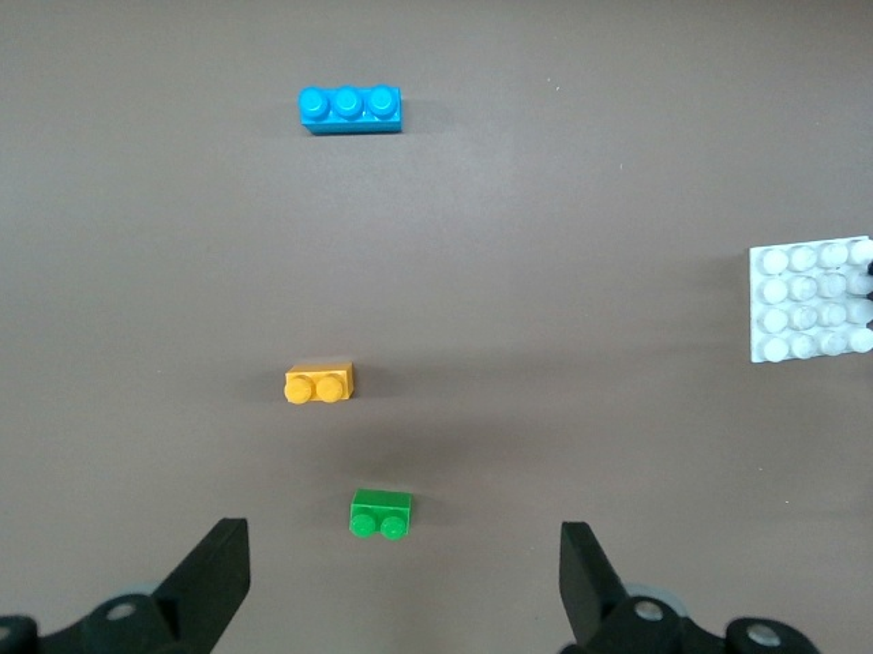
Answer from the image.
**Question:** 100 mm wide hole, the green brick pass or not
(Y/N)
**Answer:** Y.

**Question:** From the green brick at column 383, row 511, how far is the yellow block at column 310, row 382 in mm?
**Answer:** 161 mm.

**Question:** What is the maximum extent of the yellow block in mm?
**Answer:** 66 mm.

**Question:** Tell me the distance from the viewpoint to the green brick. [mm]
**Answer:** 563 mm.

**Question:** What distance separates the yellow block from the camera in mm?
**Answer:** 534 mm.

